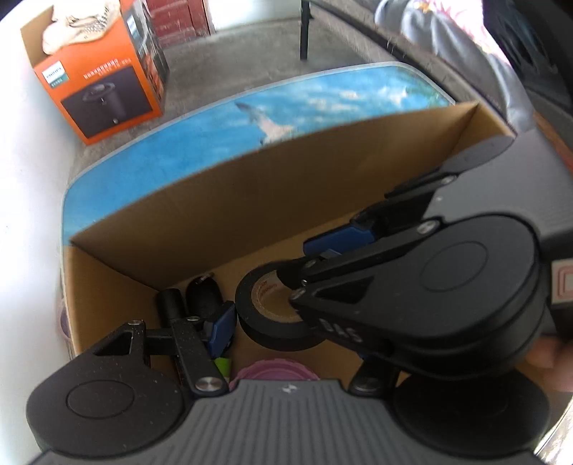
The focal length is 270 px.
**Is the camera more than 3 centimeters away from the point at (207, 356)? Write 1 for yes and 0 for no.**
1

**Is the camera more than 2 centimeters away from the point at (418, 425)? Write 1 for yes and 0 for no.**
1

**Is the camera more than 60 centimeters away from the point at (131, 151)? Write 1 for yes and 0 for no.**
0

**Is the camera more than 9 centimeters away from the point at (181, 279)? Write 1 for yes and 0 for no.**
1

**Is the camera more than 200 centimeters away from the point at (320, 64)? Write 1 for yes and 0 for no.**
0

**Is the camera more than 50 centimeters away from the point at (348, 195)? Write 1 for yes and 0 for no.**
0

